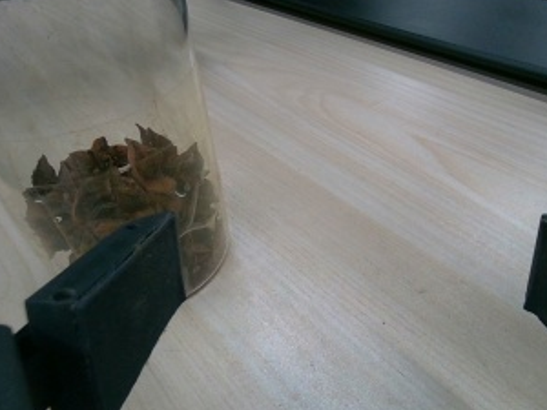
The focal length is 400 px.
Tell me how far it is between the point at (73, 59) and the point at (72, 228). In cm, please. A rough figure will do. Close to 5 centimeters.
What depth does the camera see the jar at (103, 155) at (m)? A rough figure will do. Around 0.11 meters.
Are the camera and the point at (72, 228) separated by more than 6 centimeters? Yes.
